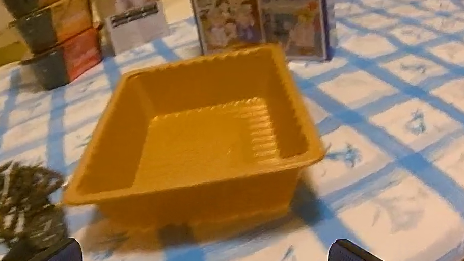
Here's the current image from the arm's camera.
(1) What would you say the width of the light orange tray is in millimeters?
Solution: 216
(2) Say the depth of the light orange tray. Measure in millimeters.
Solution: 447
